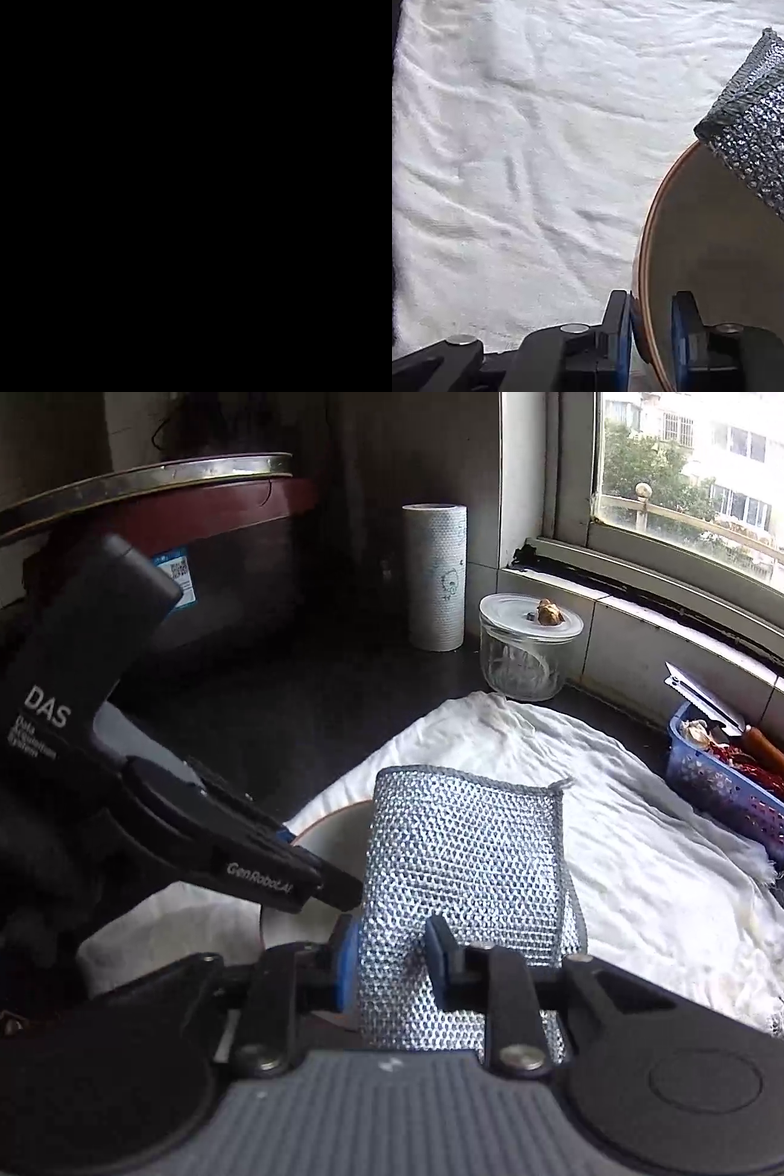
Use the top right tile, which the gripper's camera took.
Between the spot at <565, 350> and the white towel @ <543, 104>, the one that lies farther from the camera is the white towel @ <543, 104>.
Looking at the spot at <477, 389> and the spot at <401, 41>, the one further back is the spot at <401, 41>.
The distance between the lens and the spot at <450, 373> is 0.085 metres.
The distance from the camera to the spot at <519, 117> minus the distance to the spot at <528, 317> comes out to 0.042 metres.
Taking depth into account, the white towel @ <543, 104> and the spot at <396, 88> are 0.070 metres apart.
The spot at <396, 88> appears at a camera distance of 0.225 metres.
